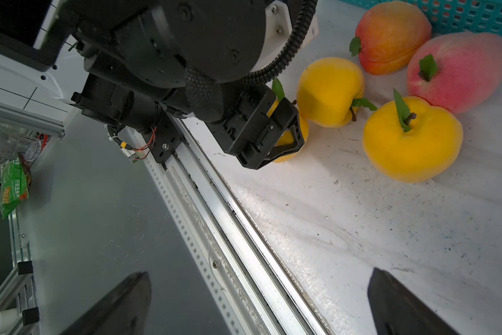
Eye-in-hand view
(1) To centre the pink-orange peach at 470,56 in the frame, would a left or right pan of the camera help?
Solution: right
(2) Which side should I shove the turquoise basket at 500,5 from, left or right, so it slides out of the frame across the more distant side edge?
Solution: right
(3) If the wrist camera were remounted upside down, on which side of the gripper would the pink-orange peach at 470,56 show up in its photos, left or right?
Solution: left
